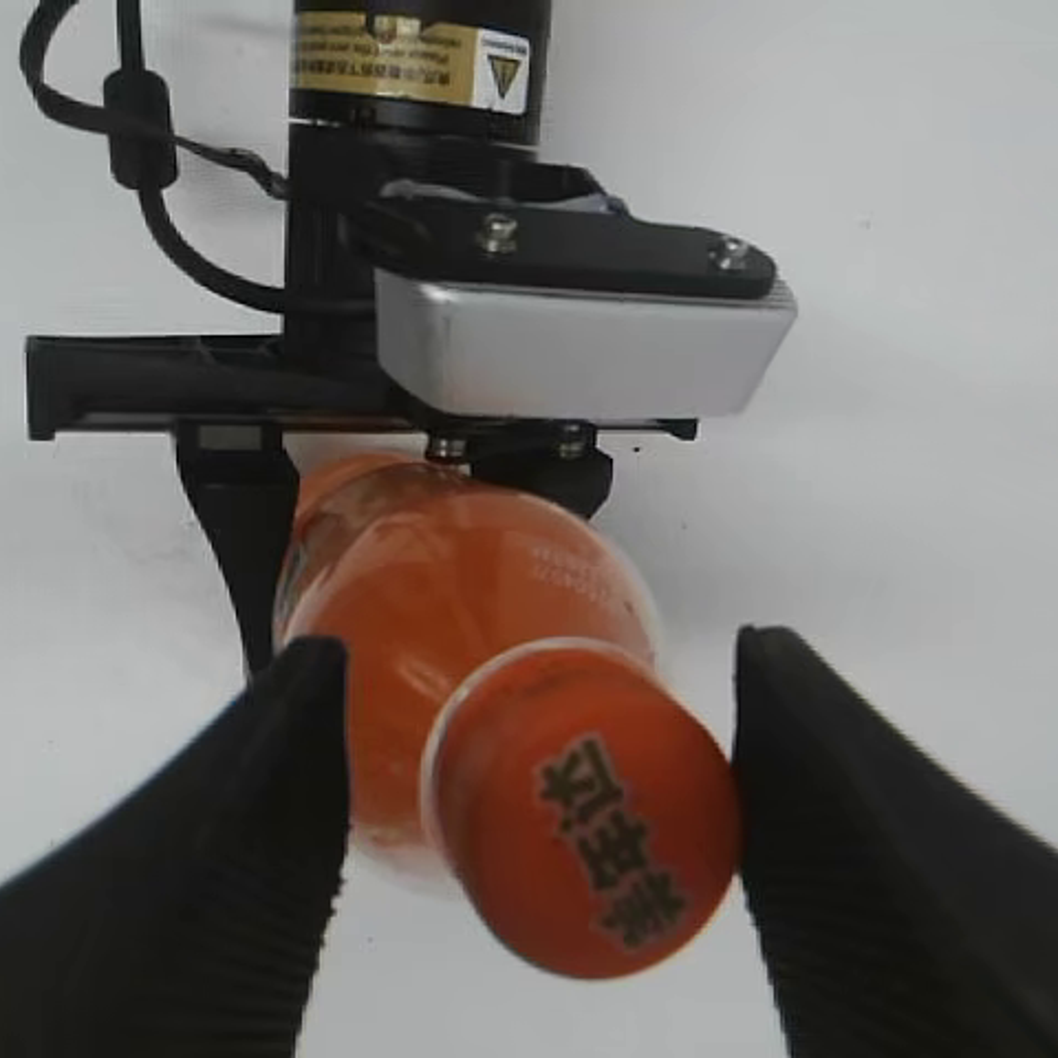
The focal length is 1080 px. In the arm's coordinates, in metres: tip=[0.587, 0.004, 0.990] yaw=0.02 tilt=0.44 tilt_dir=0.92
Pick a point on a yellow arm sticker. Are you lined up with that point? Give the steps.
Yellow arm sticker: at (415, 49)
Spot straight below the gripper: (550, 721)
Offset right in the image ~ 0.005 m, after correcting for the viewing angle (in raw pixels, the point is left of the landing spot)
Offset up in the image ~ 0.104 m
Image right, in the arm's axes = (cos(yaw), sin(yaw)) = (cos(0.02), sin(0.02)) = (1.000, 0.020)
Image up, in the arm's axes = (-sin(yaw), cos(yaw)) = (-0.020, 1.000)
Move = offset right * image right + offset up * image up = 0.005 * (1.000, 0.020) + 0.104 * (-0.020, 1.000) = (0.003, 0.104) m
Goal = tip + move = (0.587, 0.004) + (0.003, 0.104) = (0.590, 0.108) m
Distance to move = sqrt(0.003**2 + 0.104**2) = 0.104 m
Lined up (within 0.02 m)? 0.104 >= 0.02, so no
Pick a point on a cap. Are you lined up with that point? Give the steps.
Cap: at (602, 834)
Spot straight below the gripper: (550, 721)
Offset right in the image ~ 0.000 m
Offset up in the image ~ -0.007 m
Image right, in the arm's axes = (cos(yaw), sin(yaw)) = (cos(0.02), sin(0.02)) = (1.000, 0.020)
Image up, in the arm's axes = (-sin(yaw), cos(yaw)) = (-0.020, 1.000)
Move = offset right * image right + offset up * image up = 0.000 * (1.000, 0.020) + (-0.007) * (-0.020, 1.000) = (0.000, -0.007) m
Goal = tip + move = (0.587, 0.004) + (0.000, -0.007) = (0.587, -0.003) m
Distance to move = sqrt(0.000**2 + (-0.007)**2) = 0.007 m
Lined up (within 0.02 m)? 0.007 < 0.02, so yes
